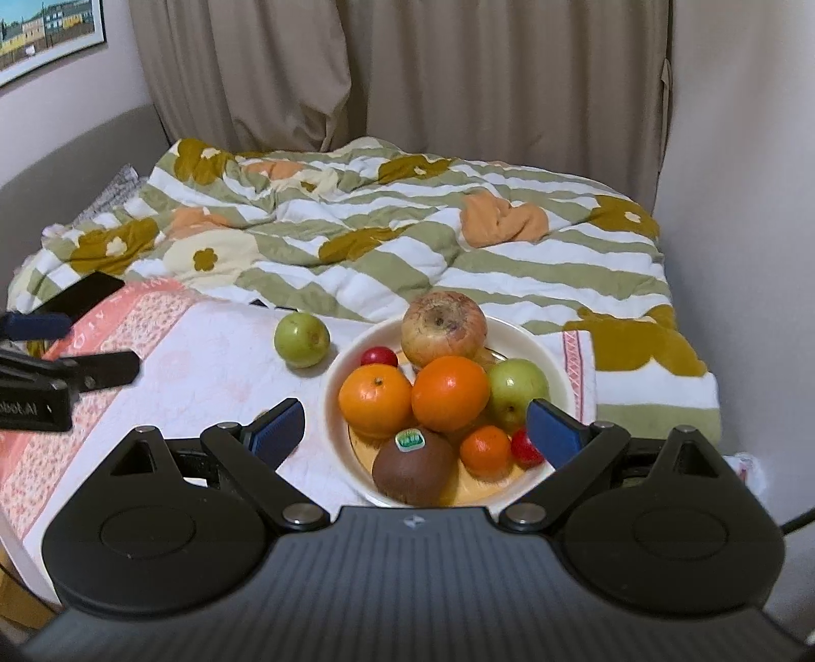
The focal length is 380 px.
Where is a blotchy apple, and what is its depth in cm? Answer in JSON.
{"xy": [441, 328], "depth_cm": 29.7}
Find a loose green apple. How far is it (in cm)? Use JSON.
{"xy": [301, 338], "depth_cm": 33.4}
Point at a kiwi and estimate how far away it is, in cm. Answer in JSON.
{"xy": [414, 466], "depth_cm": 23.2}
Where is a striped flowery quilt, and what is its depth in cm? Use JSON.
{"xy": [407, 229], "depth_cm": 81.5}
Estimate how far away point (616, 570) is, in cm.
4.0
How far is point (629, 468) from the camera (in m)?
0.078
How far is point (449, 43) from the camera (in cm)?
105.4
